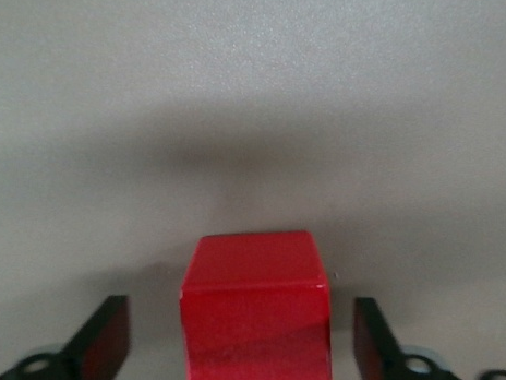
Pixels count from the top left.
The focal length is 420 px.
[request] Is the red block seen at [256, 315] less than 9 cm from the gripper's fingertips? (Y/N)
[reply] Y
